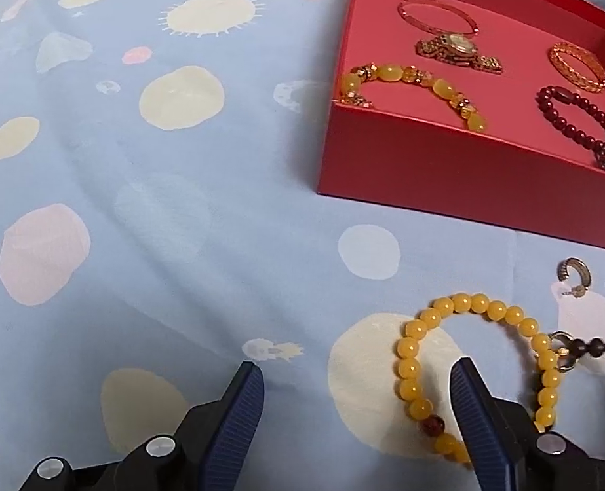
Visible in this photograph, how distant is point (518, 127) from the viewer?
7.88 inches

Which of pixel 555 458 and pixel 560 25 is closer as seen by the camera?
pixel 555 458

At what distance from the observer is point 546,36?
0.895 feet

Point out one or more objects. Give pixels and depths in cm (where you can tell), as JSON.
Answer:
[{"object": "yellow bead bracelet", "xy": [410, 353]}, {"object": "spotted blue cloth", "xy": [124, 227], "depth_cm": 15.0}, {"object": "dark bead bracelet", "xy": [604, 348]}]

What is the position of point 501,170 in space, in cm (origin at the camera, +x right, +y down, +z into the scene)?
(7.1, -2.8, 13.2)

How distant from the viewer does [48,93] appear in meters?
0.189

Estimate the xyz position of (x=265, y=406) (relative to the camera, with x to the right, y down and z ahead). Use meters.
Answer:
(-0.013, 0.051, 0.121)

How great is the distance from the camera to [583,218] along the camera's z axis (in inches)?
5.75

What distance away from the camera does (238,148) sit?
17.4 cm

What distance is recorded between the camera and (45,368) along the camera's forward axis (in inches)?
4.69

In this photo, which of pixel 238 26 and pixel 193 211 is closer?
pixel 193 211

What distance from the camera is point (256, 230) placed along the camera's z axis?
0.504 feet

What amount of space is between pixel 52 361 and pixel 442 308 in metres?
0.144

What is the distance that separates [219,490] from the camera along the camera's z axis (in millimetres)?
76

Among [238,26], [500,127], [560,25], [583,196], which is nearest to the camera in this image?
[583,196]

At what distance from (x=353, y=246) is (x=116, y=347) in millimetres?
95

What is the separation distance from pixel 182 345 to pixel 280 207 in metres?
0.065

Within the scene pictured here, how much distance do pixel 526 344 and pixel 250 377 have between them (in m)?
0.105
